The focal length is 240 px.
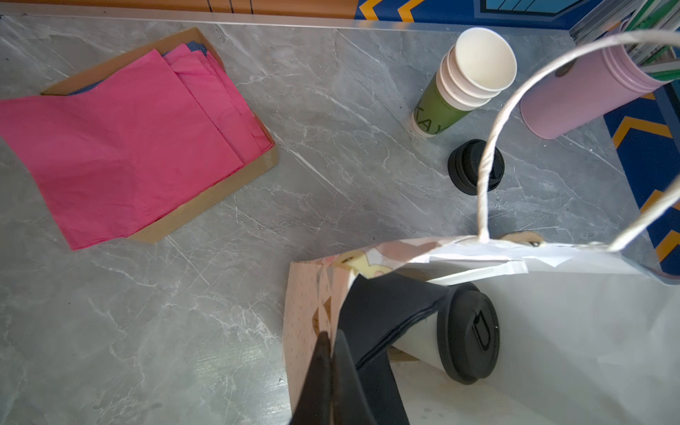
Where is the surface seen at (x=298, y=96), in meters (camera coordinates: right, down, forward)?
(-0.059, -0.181, 0.410)

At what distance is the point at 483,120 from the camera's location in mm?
471

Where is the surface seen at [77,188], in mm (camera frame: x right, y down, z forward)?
(-287, -21, 267)

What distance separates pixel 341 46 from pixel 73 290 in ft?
1.756

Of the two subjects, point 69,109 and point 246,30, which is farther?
point 246,30

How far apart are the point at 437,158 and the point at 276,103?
298 mm

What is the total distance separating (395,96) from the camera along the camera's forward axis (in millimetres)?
446

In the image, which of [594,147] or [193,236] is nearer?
[193,236]

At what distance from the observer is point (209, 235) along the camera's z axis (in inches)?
13.34

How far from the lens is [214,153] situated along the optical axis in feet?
1.060

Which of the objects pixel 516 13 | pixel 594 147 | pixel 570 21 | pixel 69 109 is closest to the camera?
pixel 69 109

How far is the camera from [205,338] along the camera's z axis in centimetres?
31.2

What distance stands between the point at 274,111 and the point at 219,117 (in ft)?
0.300

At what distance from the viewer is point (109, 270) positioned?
309 millimetres

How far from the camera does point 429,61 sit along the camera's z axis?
0.479 metres

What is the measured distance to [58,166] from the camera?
0.277m

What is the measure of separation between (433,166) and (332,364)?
414 mm

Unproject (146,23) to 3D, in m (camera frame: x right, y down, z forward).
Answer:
(-0.304, -0.285, 0.389)

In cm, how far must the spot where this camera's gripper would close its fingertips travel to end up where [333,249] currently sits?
27.0

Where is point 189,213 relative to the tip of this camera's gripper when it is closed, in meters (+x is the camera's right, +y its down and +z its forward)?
(-0.187, -0.045, 0.216)

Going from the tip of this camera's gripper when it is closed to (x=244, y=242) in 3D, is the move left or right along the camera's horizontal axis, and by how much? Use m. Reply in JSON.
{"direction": "left", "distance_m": 0.128}

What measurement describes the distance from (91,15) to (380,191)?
0.532 metres

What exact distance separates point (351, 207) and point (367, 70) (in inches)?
9.85

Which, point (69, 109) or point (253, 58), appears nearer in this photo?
point (69, 109)

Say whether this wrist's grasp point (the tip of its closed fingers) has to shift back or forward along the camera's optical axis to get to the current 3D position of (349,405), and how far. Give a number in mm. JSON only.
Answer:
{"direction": "back", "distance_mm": 34}

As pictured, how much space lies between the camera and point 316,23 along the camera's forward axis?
1.482ft

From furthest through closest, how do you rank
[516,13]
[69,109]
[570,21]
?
[570,21] → [516,13] → [69,109]
